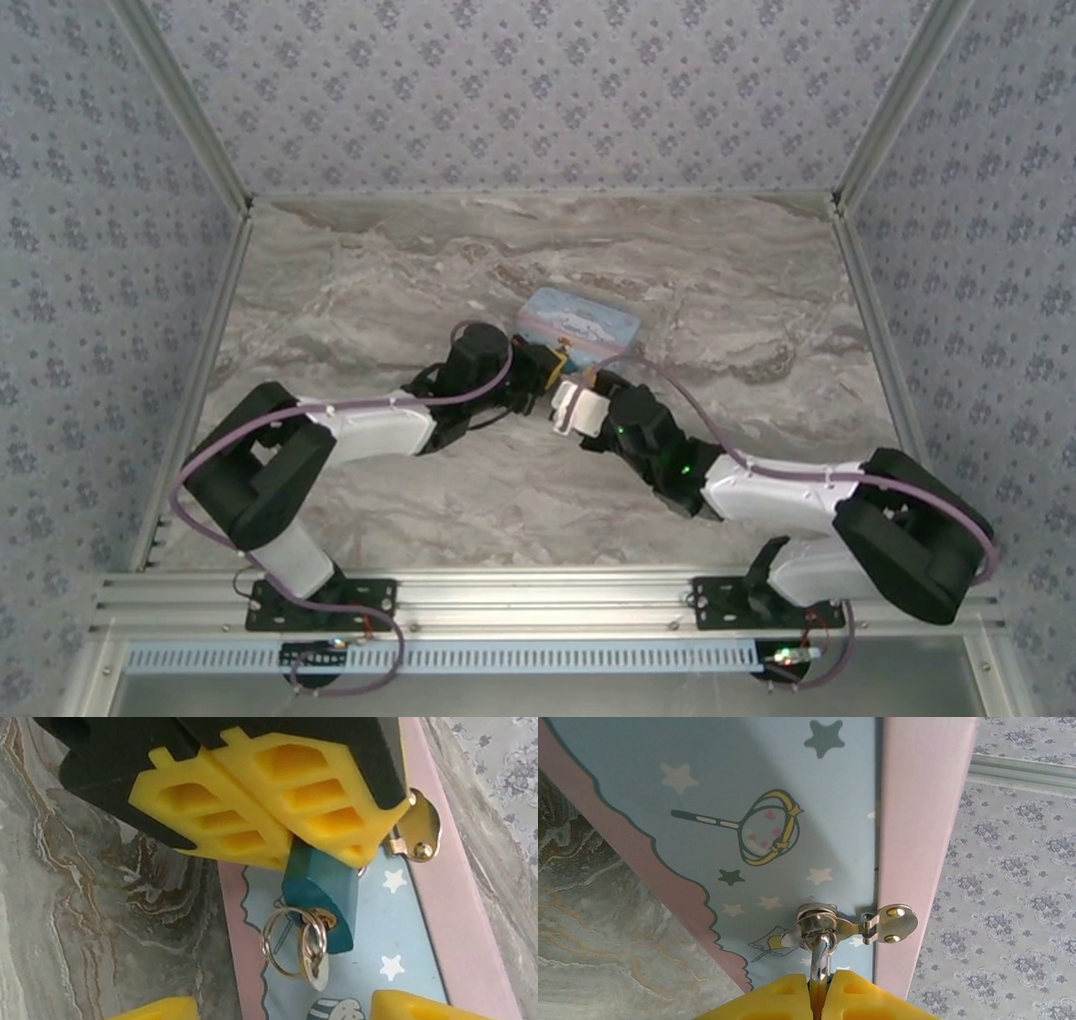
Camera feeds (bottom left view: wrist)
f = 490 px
From the wrist cam's viewpoint, getting the tool on the padlock seen at column 321, row 900 means going up.
The distance from the fingertips to the dangling key seen at column 314, row 968 is 1.7 cm.
Counting only the direction the gripper points, the padlock seen at column 321, row 900 is ahead of the jaw tips by 2.2 cm.
Lining my fingers up with the padlock seen at column 321, row 900 takes a sideways move of 0.8 cm right.
